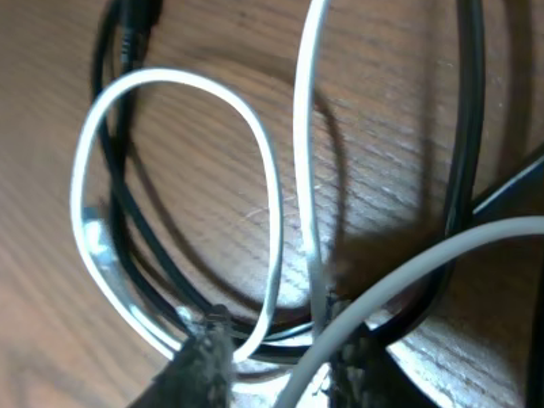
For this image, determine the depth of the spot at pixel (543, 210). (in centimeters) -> about 8.9 cm
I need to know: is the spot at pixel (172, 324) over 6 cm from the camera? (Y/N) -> Y
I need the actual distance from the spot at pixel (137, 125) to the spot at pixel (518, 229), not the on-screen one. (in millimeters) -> about 118 mm
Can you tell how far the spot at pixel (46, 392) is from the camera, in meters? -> about 0.195 m
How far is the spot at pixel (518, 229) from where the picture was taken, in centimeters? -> about 8.7 cm
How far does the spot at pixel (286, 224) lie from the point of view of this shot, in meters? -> about 0.122 m
